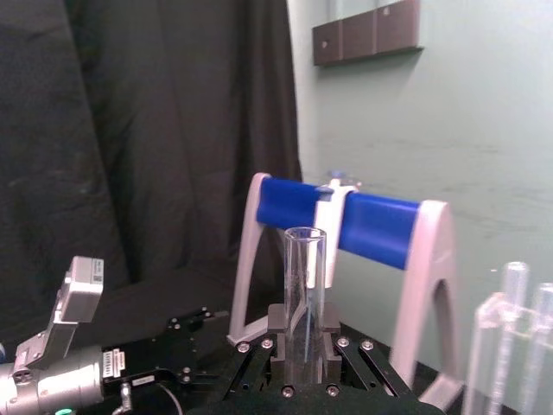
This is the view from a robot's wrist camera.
<question>What distance separates pixel (155, 262) from the camera (cm)? Return JSON.</question>
<answer>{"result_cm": 81.4}</answer>
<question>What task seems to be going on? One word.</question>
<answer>Labwork</answer>
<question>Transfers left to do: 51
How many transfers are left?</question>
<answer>51 transfers</answer>
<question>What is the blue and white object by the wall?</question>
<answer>It looks like a stand for holding pipettes.</answer>
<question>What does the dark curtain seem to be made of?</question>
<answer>It seems to be made of black fabric.</answer>
<question>Is the tube @ (303, 285) located more distant from the camera compared to pixel (343, 56)? Return JSON.</question>
<answer>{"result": false}</answer>
